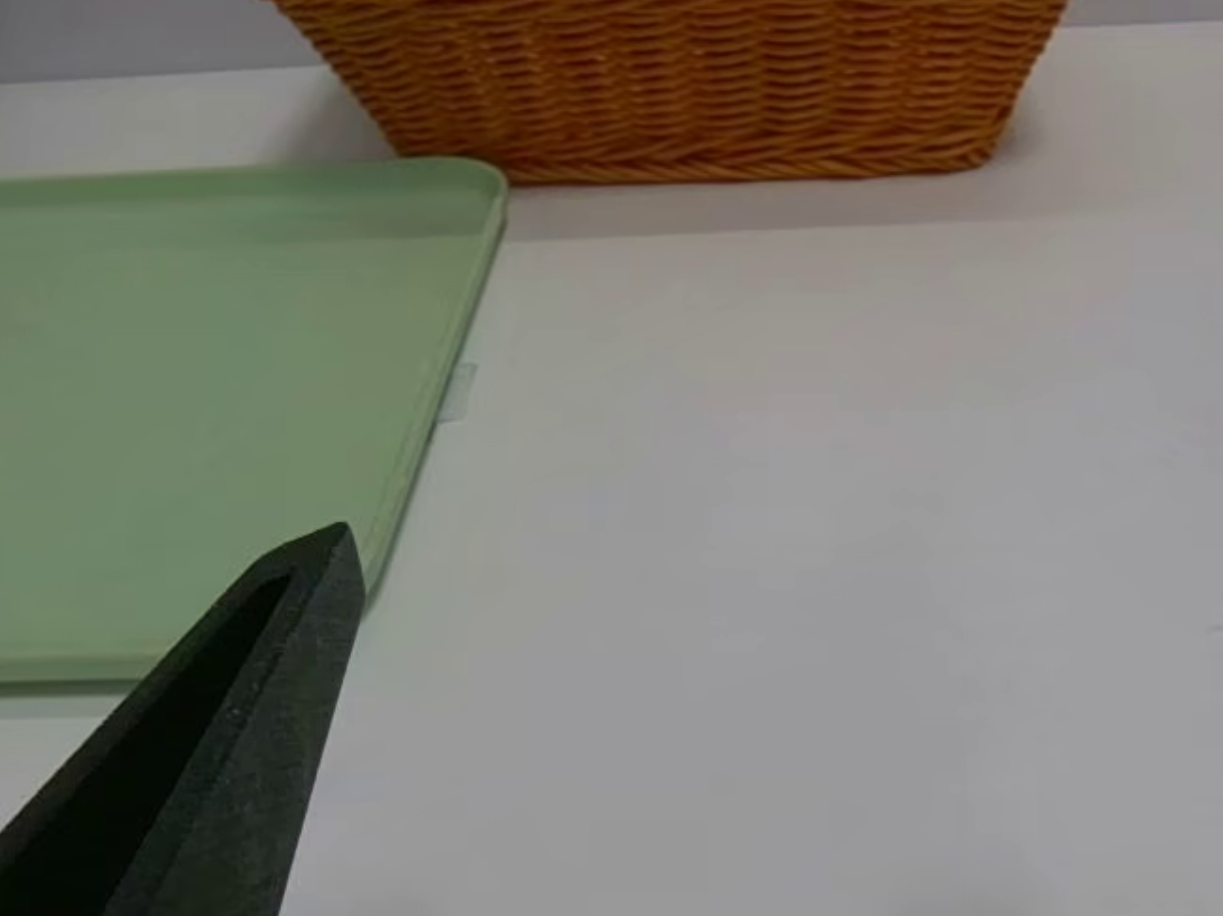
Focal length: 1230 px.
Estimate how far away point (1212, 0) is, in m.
0.560
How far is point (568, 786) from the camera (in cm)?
23.6
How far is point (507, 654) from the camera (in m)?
0.265
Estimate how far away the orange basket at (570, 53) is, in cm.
41.7
